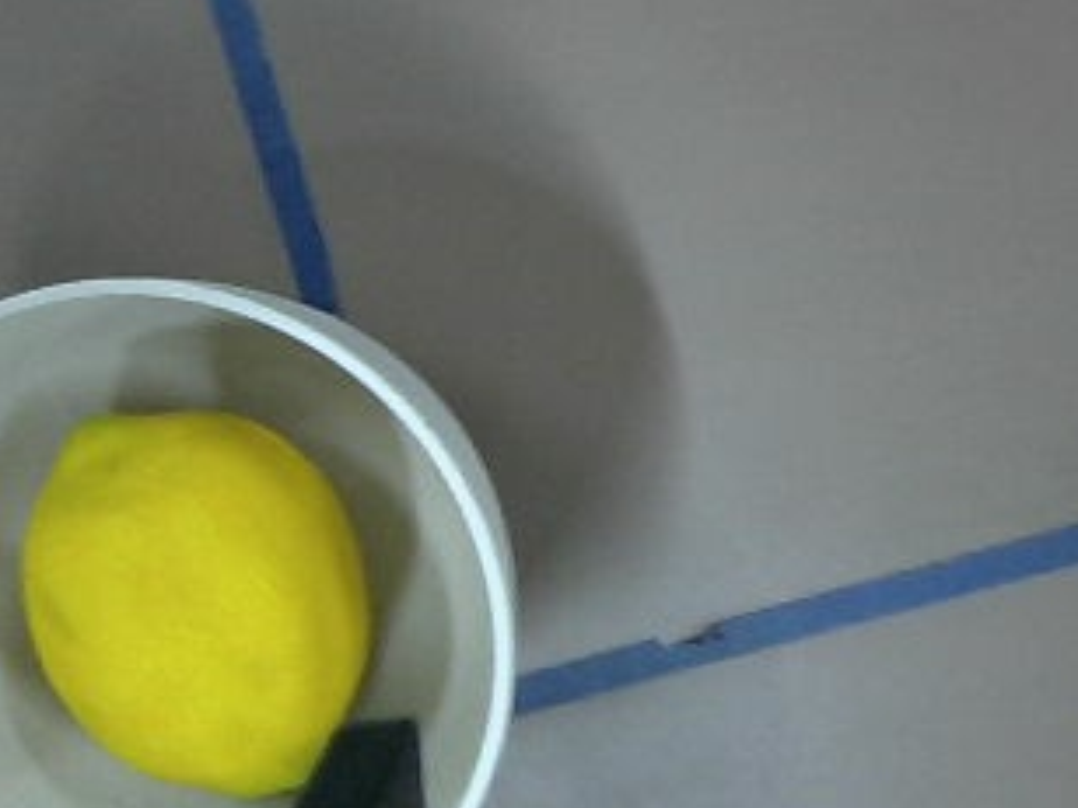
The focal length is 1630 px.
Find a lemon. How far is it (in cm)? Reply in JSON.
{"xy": [194, 585], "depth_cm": 35.2}
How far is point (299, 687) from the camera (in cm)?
35.2
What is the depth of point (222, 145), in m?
0.39
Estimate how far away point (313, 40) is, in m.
0.38
